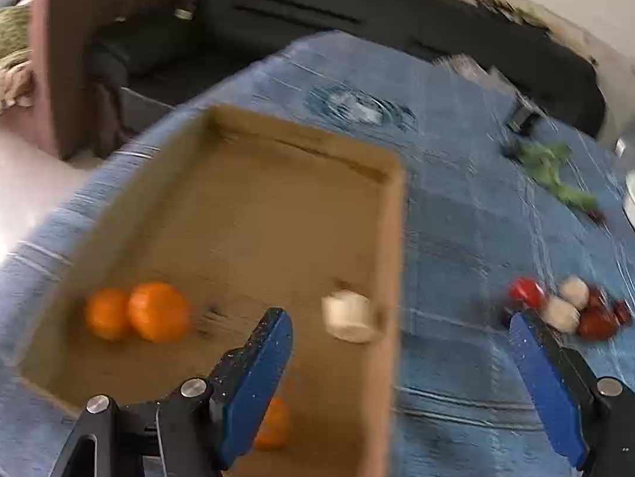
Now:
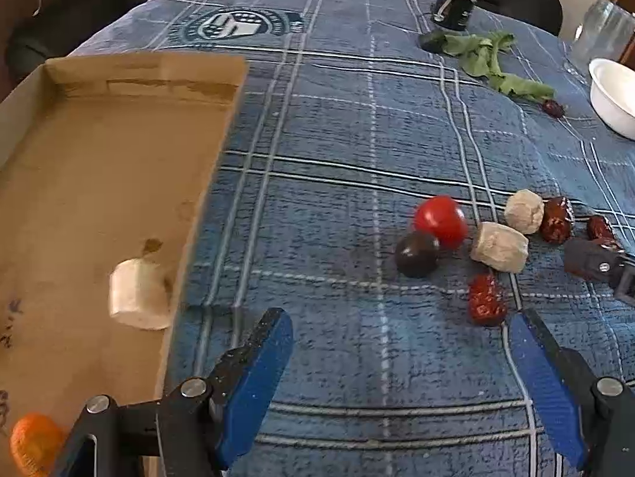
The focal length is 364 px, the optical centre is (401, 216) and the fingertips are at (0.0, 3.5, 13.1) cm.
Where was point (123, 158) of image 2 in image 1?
[302, 211]
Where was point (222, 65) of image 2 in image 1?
[381, 157]
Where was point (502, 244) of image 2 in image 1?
[562, 312]
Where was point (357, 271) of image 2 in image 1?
[476, 319]
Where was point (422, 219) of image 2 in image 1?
[516, 290]
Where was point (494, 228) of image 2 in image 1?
[557, 301]
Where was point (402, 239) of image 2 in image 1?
[502, 302]
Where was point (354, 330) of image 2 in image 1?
[476, 354]
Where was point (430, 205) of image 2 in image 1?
[520, 281]
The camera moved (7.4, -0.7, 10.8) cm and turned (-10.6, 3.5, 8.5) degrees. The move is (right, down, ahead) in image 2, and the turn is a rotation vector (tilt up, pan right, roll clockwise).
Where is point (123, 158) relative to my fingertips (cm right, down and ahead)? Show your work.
Match in image 1: (302, 211)
Lens distortion: too large to triangulate
Depth by eye: about 18.1 cm
Right of the camera: about -17.9 cm
Down from the camera: about -3.7 cm
From the fingertips = (right, down, depth) - fingertips = (-17.9, -3.7, 18.1) - (0.0, 3.5, 13.1) = (-17.9, -7.2, 5.0) cm
Between the fingers? no
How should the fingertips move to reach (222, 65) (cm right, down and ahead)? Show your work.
Match in image 1: (381, 157)
Lens distortion: too large to triangulate
Depth by eye: about 22.2 cm
Right of the camera: about -12.9 cm
Down from the camera: about -10.8 cm
From the fingertips = (right, down, depth) - fingertips = (-12.9, -10.8, 22.2) - (0.0, 3.5, 13.1) = (-12.9, -14.3, 9.1) cm
Between the fingers? no
